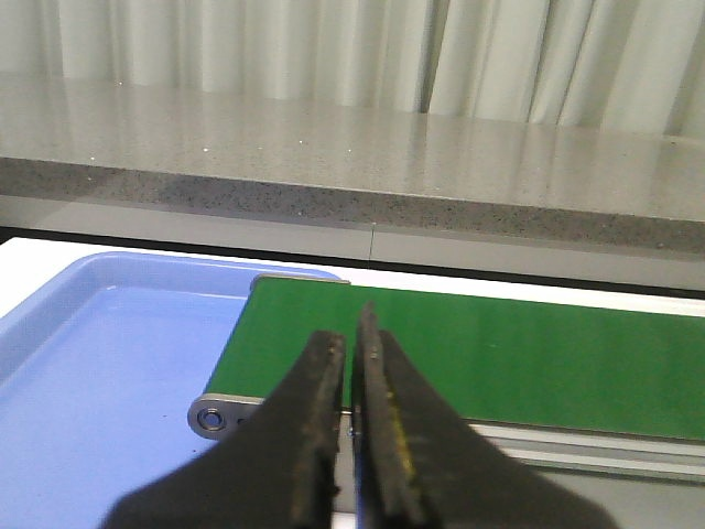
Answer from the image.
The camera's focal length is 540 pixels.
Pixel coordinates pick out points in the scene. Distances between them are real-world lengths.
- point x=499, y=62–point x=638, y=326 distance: 80.3cm
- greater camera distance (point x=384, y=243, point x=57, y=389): Point x=384, y=243
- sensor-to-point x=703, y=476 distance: 30.4cm
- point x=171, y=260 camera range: 53.6cm
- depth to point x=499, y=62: 109.2cm
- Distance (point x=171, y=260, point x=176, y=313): 6.1cm
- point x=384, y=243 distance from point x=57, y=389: 35.4cm
